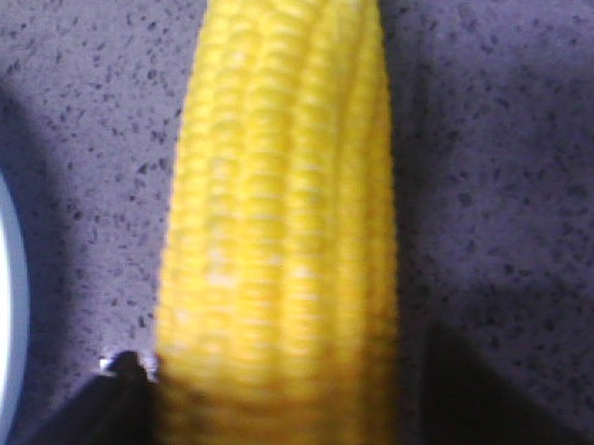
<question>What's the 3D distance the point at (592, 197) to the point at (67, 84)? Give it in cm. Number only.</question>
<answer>13.9</answer>
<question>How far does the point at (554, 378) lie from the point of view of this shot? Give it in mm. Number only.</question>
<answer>139</answer>
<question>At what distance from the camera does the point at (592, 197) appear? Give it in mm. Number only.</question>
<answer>142</answer>
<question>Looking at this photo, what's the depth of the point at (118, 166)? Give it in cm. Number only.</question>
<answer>16.4</answer>
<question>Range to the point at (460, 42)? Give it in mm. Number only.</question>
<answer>152</answer>
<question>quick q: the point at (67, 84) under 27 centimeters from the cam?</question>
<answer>Yes.</answer>
